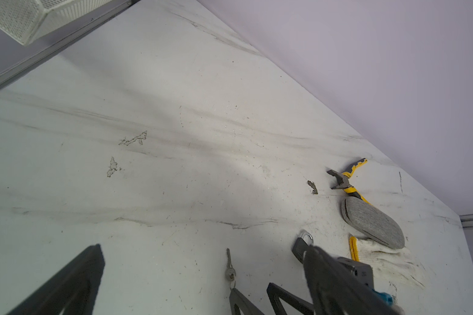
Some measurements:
the key at [229, 267] lateral displacement from the fingertips: Right by 38 millimetres.
Aim at the key at [229, 267] image vertical direction: Down.
the key at [229, 267] depth along approach from the fingertips: 132 millimetres.
